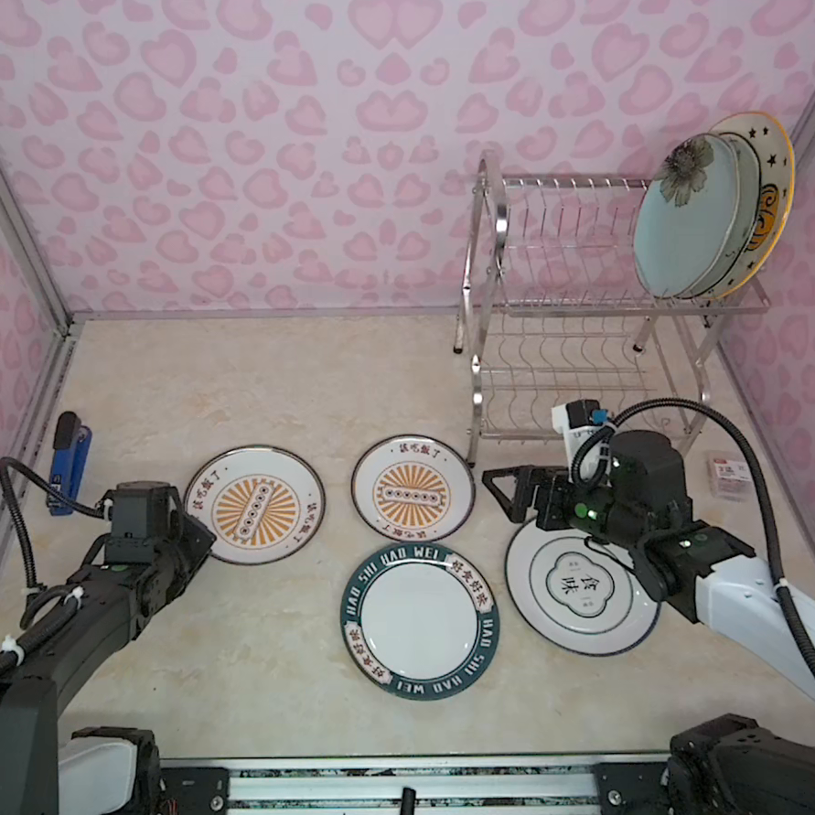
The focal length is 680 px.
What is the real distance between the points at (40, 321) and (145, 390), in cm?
26.3
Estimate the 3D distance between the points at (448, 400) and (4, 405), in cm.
71.4
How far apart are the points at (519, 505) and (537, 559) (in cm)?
21.8
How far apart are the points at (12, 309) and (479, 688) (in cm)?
91.4
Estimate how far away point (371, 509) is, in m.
0.973
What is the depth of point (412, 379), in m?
1.142
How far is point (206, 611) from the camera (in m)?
0.892
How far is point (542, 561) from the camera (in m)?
0.925
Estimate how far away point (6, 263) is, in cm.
110.6
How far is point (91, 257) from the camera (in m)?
1.174
